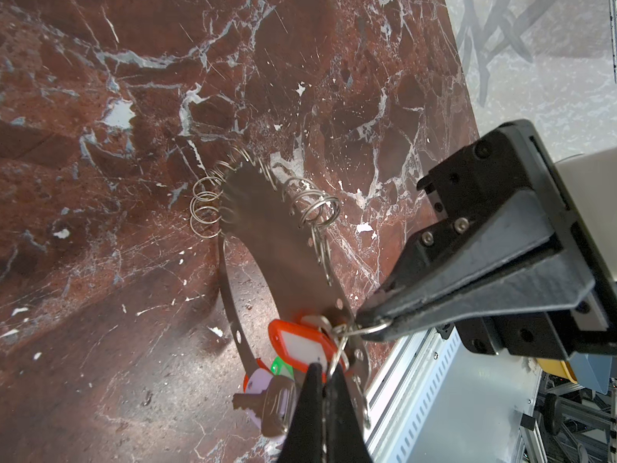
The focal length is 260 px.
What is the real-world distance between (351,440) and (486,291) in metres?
0.066

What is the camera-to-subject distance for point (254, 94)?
23.6 cm

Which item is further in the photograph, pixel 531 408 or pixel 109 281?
pixel 531 408

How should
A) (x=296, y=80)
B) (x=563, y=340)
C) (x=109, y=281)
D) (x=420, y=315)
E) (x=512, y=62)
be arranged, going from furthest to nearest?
(x=512, y=62) → (x=296, y=80) → (x=109, y=281) → (x=563, y=340) → (x=420, y=315)

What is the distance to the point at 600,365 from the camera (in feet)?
1.927

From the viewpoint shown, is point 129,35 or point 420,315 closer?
point 420,315

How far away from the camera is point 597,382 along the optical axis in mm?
543

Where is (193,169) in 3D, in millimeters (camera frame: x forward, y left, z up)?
(206, 88, 45)

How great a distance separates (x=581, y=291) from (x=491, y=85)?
0.598 metres

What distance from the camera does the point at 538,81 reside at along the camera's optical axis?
0.468 metres

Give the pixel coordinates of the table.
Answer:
(75, 120)

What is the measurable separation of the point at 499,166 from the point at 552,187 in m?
0.022

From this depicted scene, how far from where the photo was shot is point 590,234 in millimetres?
104

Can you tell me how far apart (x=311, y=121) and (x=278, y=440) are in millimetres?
287

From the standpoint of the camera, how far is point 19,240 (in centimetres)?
15.4

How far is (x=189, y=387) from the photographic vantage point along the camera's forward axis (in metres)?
0.199

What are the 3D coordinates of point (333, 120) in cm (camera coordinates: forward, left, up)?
(28.9, -2.9, 11.6)

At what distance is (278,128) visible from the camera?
249 millimetres
